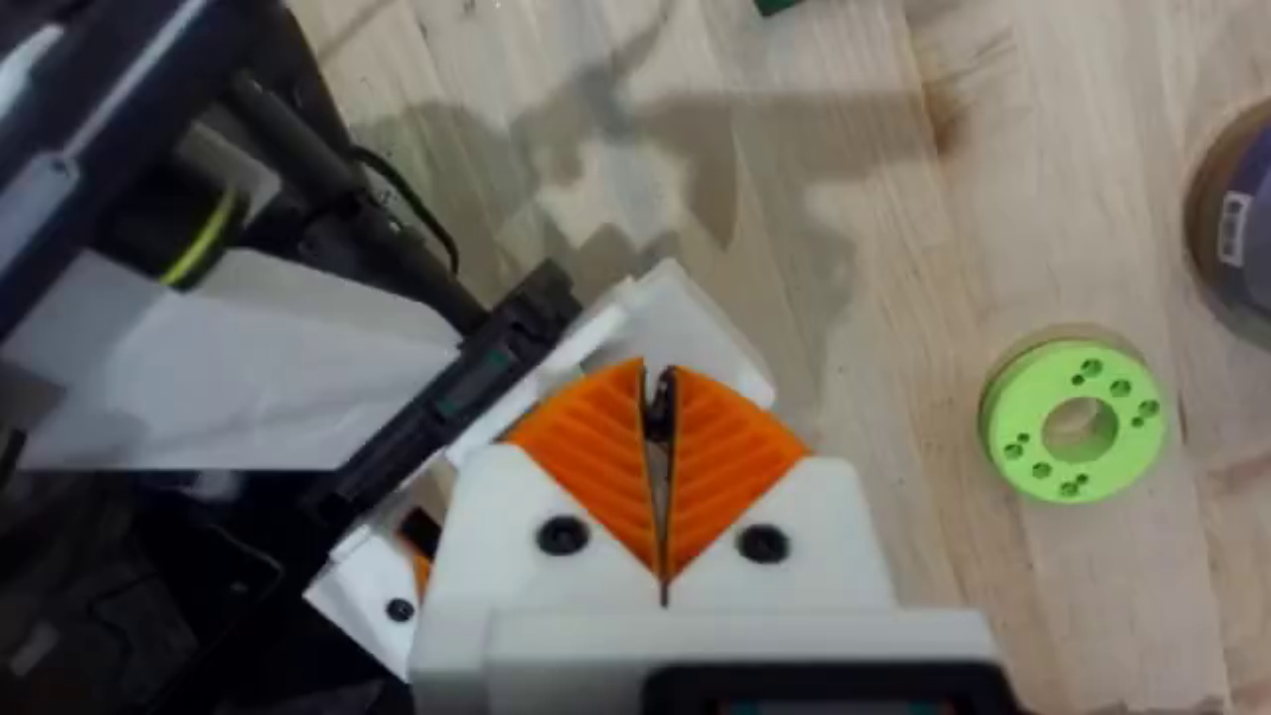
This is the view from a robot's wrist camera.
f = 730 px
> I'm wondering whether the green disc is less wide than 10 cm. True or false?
true
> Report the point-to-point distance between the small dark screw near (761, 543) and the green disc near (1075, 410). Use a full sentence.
Measured in 3D, the distance from the small dark screw near (761, 543) to the green disc near (1075, 410) is 34.1 cm.
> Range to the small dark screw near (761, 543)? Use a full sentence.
The camera depth at the small dark screw near (761, 543) is 12.4 cm.
